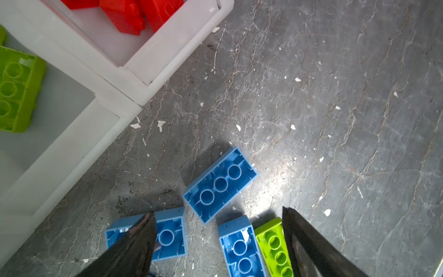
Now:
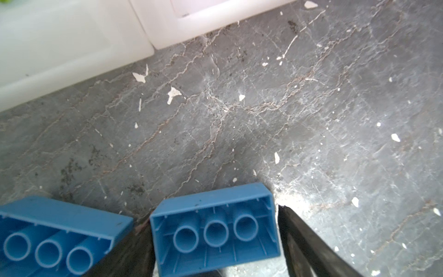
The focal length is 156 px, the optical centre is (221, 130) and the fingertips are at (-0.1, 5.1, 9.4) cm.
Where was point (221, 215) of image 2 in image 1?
[220, 173]
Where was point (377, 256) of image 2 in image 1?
[318, 150]
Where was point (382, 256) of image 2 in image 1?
[320, 148]
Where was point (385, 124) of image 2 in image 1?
[288, 75]
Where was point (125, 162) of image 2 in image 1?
[152, 179]
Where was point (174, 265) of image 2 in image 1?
[208, 213]
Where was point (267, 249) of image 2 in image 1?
[250, 175]
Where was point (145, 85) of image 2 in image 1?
[141, 128]
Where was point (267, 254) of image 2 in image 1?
[252, 178]
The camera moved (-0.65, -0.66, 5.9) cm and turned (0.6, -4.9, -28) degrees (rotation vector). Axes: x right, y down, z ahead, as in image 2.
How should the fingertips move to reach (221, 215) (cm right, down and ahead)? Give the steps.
Match in image 1: (220, 173)
Lens distortion: small
Corrected for the turn = (220, 173) rotated by (-0.6, 4.9, 28) degrees = (212, 172)
Disparity in y = 172 − 215 = -43 px
Pixels from centre = 172 − 130 = 42 px
Depth = (focal length × move down − pixels from centre × move ahead) / disparity = (156 × (-0.66) − 42 × 5.9) / (-43) = (-102.96 − 247.8) / (-43) = -350.76 / (-43) = 8.2 cm
Right of the camera ≈ 0.0 cm
Down from the camera ≈ 4.1 cm
From the fingertips = (right, down, depth) − fingertips = (0.0, 4.1, 8.2) − (-0.1, 5.1, 9.4) = (0.1, -1.0, -1.2) cm
If I closed now, would that point be between the fingertips? maybe
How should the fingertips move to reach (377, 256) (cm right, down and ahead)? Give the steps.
Match in image 1: (318, 150)
Lens distortion: small
Corrected for the turn = (318, 150) rotated by (-0.6, 4.9, 28) degrees = (314, 202)
Disparity in x = 314 − 377 = -63 px
Pixels from centre = 314 − 221 = 93 px
Depth = (focal length × move right − pixels from centre × move ahead) / disparity = (156 × (-0.65) − 93 × 5.9) / (-63) = (-101.4 − 548.7) / (-63) = -650.1 / (-63) = 10.3 cm
Right of the camera ≈ 10.3 cm
Down from the camera ≈ 7.8 cm
From the fingertips = (right, down, depth) − fingertips = (10.3, 7.8, 10.3) − (-0.1, 5.1, 9.4) = (10.4, 2.7, 0.9) cm
If I closed now, would that point be between the fingertips? no
